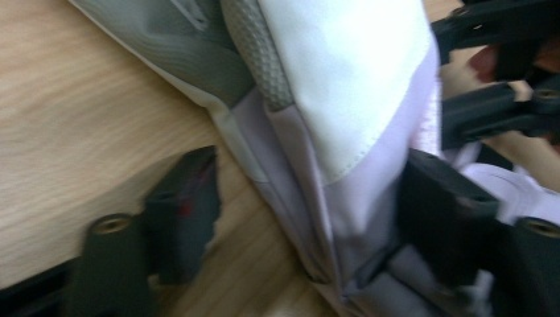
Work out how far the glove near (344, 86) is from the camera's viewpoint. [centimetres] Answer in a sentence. Relative to the camera, the glove near (344, 86) sits at a depth of 7.2 centimetres.
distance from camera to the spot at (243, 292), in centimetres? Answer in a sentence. Seen from the camera, the spot at (243, 292) lies at a depth of 10.0 centimetres.
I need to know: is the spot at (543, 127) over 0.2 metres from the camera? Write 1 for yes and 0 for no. 0
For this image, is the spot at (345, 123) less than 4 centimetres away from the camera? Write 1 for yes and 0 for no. 0
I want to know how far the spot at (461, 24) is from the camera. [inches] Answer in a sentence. The distance from the camera to the spot at (461, 24) is 5.8 inches.
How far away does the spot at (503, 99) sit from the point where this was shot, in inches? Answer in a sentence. The spot at (503, 99) is at a depth of 3.9 inches.
